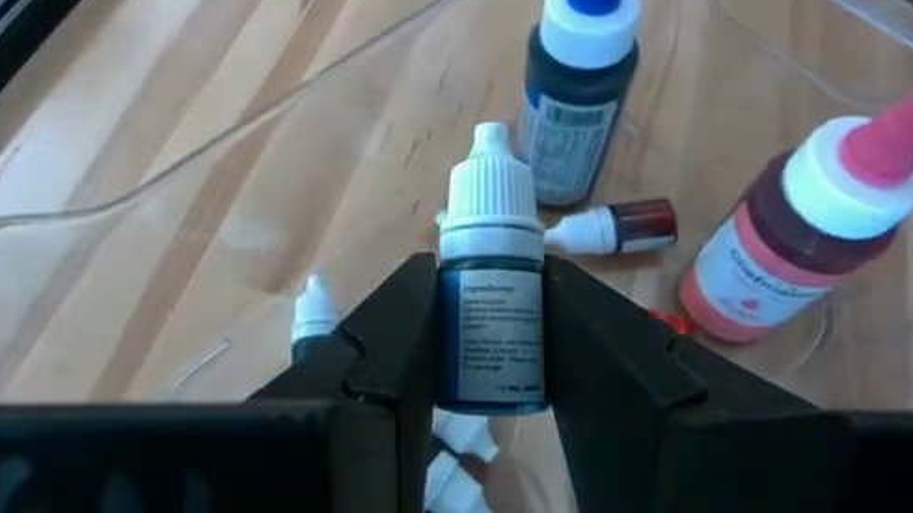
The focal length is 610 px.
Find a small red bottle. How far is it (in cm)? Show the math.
Position in the image: (617, 226)
Edge pixels: (608, 204), (613, 254)
Size in the image = sqrt((613 - 608)^2 + (254 - 204)^2) = 50 px
Real size: about 1.9 cm
Distance from the camera = focal length * real size / size in the image = 610 * 1.9 / 50 = 23.2 cm
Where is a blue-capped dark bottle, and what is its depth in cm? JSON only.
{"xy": [580, 75], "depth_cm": 17.7}
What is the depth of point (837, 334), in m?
0.216
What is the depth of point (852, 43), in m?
0.283
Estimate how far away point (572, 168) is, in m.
0.216
